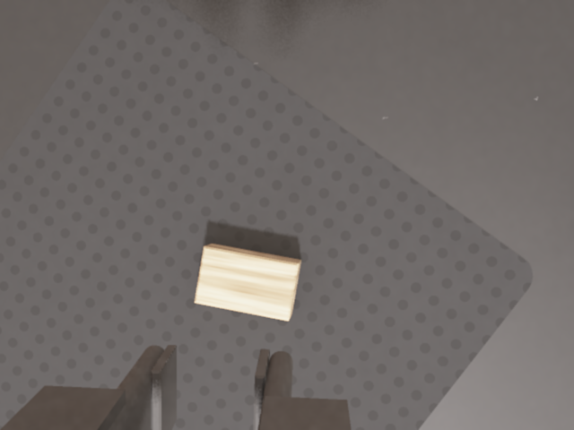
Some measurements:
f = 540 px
1. Could you estimate how far the surface at (x=196, y=245) is from the camera? No need to be exact.
From the viewpoint of this photo, the surface at (x=196, y=245) is 13 inches away.
2. Distance between the block at (x=247, y=281) and the surface at (x=94, y=64) please
No need to be exact.
The actual distance between the block at (x=247, y=281) and the surface at (x=94, y=64) is close to 6 inches.
3. What's the length of the vector from the surface at (x=196, y=245) to the surface at (x=92, y=262)? No need to be exact.
A straight line from the surface at (x=196, y=245) to the surface at (x=92, y=262) would be 3 inches long.
4. Range to the block at (x=247, y=281)? No need to be exact.
Along the camera's viewing axis, the block at (x=247, y=281) is 12 inches out.
5. distance from camera to the surface at (x=86, y=374)? No need to be exact.
From the viewpoint of this photo, the surface at (x=86, y=374) is 13 inches away.
6. Estimate the camera's range to the surface at (x=437, y=93). No need to be exact.
The camera's distance to the surface at (x=437, y=93) comes out to 12 inches.
7. i need the depth for the surface at (x=57, y=228)
No need to be exact.
The estimated depth of the surface at (x=57, y=228) from the camera is 13 inches.
8. From where this photo was taken, how far away is the surface at (x=94, y=64)? No need to be exact.
The z-distance from the camera to the surface at (x=94, y=64) is 13 inches.
